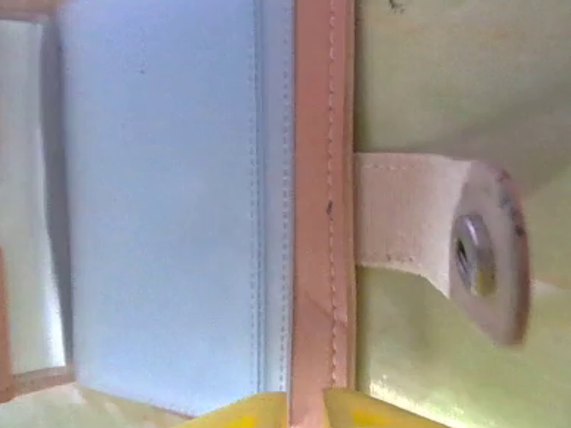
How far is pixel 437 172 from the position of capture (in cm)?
10.2

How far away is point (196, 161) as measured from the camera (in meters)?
0.125

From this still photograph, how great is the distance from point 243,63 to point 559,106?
2.36 inches

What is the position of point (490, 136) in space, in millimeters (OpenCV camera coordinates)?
(35, -13, 97)

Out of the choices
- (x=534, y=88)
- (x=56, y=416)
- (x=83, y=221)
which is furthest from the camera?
(x=56, y=416)

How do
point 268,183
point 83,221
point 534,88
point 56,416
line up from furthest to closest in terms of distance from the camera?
point 56,416 → point 83,221 → point 268,183 → point 534,88

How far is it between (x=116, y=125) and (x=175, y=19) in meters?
0.029

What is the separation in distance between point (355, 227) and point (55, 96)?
0.287ft

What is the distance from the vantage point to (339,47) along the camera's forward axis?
4.25 inches

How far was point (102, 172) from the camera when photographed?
139 mm

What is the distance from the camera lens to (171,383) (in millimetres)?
136

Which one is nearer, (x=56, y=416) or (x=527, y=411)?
(x=527, y=411)

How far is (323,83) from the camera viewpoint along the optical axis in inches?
4.34

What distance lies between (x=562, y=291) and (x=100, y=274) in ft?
0.340

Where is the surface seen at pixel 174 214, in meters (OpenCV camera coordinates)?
(-0.025, 0.000, 0.129)

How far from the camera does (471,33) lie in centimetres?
9.6

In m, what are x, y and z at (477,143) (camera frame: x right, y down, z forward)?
(0.033, -0.012, 0.098)

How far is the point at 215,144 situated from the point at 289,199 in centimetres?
2.0

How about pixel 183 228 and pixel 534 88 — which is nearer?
pixel 534 88

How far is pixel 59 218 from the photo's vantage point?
0.495 ft

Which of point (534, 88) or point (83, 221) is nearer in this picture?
point (534, 88)

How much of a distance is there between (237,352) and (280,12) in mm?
72

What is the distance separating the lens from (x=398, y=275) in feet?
0.360
